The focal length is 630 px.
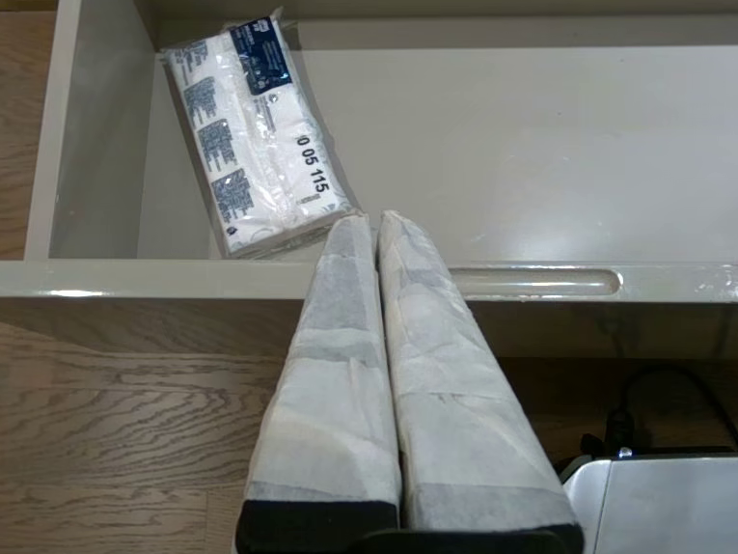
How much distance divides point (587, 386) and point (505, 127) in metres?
0.466

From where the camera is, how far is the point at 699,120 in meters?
0.554

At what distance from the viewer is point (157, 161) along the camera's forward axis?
53.3 cm

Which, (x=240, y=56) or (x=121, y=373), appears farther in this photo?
(x=121, y=373)

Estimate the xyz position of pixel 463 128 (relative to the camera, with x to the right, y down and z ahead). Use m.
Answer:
(0.081, -0.127, 0.546)

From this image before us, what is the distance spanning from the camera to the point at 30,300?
0.311m

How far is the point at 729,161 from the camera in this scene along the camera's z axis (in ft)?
1.791

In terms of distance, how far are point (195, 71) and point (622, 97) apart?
14.31 inches

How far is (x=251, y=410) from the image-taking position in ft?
2.840

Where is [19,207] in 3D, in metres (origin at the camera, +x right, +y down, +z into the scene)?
(-0.532, -0.107, 0.930)

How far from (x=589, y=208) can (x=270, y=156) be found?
0.263m

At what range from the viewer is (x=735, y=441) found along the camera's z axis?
87.1 cm

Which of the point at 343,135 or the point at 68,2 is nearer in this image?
the point at 68,2

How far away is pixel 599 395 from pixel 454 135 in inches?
19.39

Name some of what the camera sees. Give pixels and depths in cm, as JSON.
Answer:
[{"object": "tissue pack", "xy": [259, 137], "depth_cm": 50.0}]

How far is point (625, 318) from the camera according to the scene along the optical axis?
13.33 inches

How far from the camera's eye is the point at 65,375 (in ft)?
2.870

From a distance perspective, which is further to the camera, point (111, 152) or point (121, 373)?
point (121, 373)
